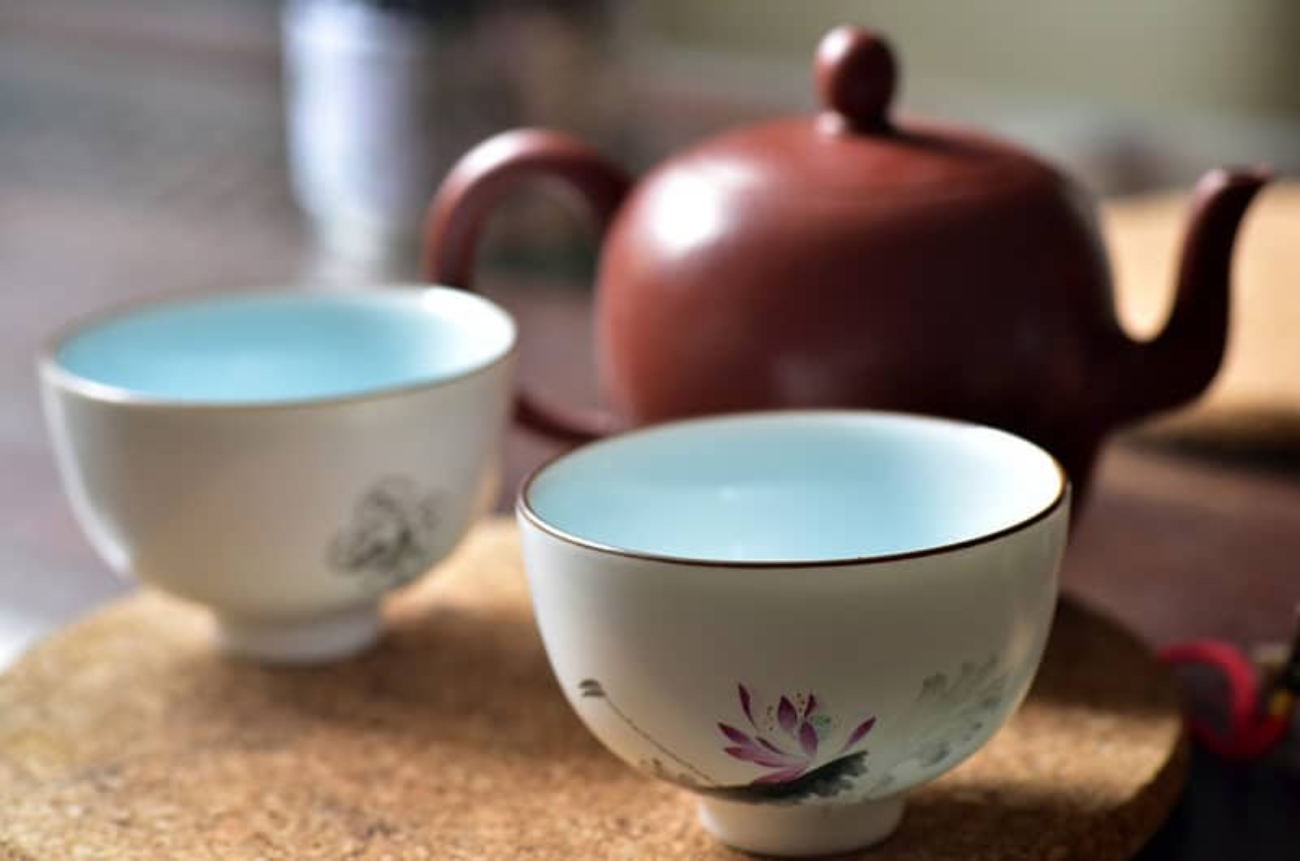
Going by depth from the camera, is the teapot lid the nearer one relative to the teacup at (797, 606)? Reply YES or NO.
NO
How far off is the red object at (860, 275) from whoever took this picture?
approx. 413 mm
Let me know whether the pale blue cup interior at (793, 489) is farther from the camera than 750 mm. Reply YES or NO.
NO
